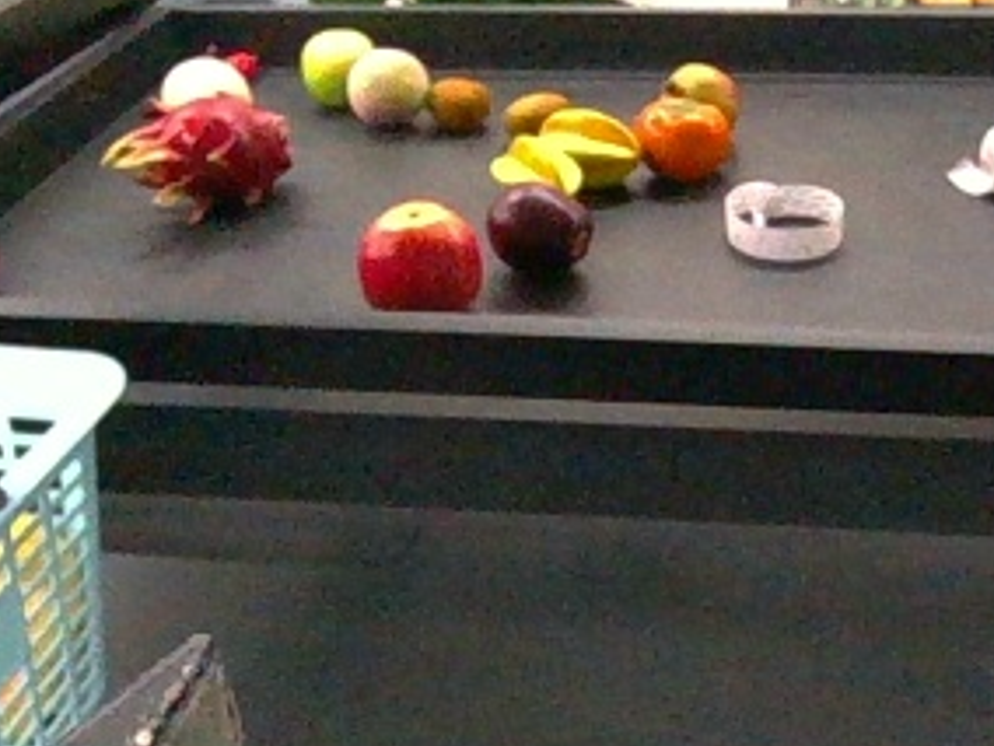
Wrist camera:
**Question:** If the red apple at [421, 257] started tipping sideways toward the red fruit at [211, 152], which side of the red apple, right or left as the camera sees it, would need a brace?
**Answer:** left

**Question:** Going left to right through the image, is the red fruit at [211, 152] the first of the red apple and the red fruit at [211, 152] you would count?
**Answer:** yes

